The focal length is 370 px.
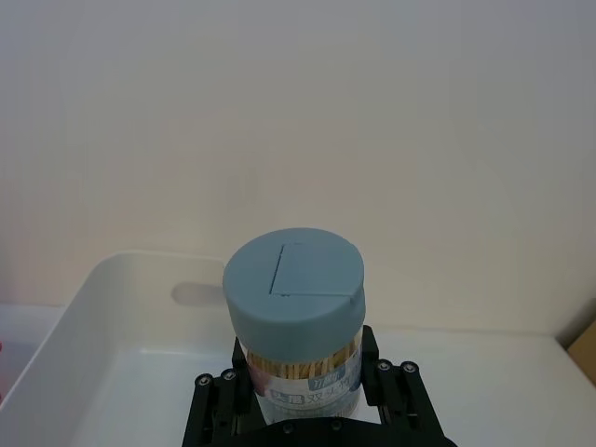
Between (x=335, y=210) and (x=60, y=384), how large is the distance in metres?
0.26

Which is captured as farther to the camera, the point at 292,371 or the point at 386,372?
the point at 386,372

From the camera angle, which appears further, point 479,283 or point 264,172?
point 479,283

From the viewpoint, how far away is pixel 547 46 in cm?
28.1

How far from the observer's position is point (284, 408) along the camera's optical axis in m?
0.12

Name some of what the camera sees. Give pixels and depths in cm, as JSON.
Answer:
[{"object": "white box", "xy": [112, 307], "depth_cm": 32.0}]

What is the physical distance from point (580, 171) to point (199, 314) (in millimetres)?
392

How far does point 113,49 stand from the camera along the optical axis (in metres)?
0.26

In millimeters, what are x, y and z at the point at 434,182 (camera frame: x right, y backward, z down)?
(130, -343, -39)

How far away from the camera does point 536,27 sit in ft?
0.90

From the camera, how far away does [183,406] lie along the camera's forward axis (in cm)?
32.7

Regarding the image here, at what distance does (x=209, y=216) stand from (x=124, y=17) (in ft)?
0.56

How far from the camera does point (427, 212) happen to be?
0.36 m

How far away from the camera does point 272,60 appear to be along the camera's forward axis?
0.27 metres

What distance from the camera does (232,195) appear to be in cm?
33.6

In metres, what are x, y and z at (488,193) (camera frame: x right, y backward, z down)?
(0.188, -0.355, -0.030)

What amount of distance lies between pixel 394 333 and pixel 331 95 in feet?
0.99

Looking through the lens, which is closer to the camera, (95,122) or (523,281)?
(95,122)
